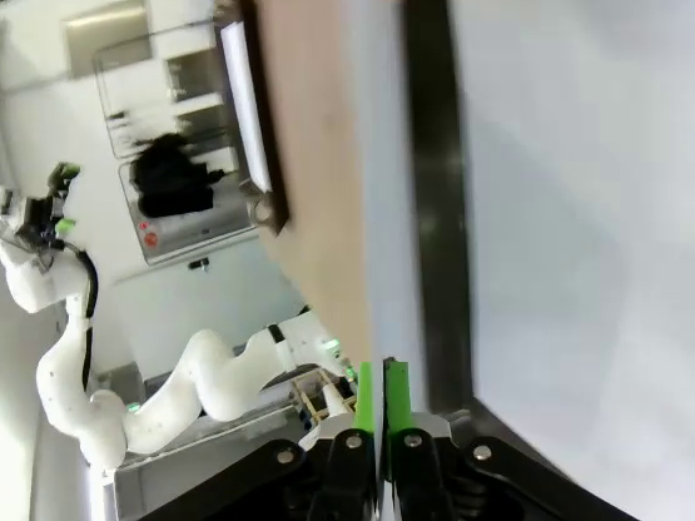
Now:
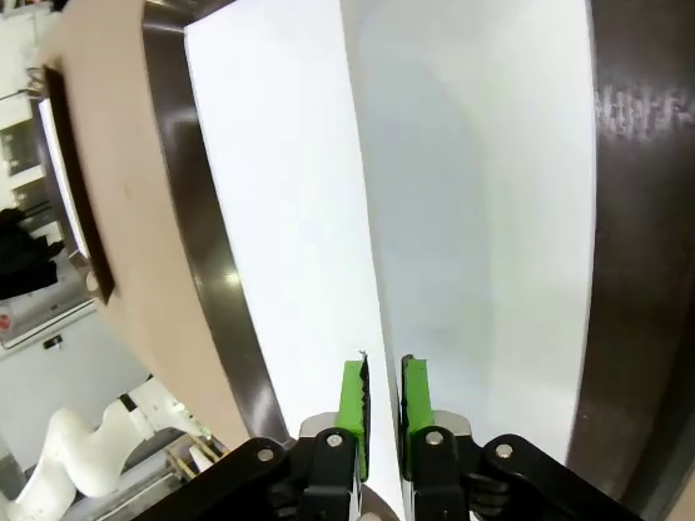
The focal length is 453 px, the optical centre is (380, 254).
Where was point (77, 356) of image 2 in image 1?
[223, 280]
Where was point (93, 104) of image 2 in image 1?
[294, 32]
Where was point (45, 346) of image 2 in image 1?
[190, 266]
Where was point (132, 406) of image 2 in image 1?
[279, 337]
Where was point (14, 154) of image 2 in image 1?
[181, 83]
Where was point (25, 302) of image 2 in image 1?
[176, 223]
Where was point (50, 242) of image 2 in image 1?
[210, 169]
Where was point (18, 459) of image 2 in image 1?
[141, 368]
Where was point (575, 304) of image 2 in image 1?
out of view
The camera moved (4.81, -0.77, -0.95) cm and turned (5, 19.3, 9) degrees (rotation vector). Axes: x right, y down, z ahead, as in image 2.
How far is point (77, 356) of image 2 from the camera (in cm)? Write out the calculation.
Same point in image 1: (223, 280)
Lens distortion: too large to triangulate
Depth by eye ~ 384.1 cm
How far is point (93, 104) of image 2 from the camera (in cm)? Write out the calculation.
Same point in image 1: (294, 32)
Lens distortion: too large to triangulate
Depth by eye ~ 40.7 cm
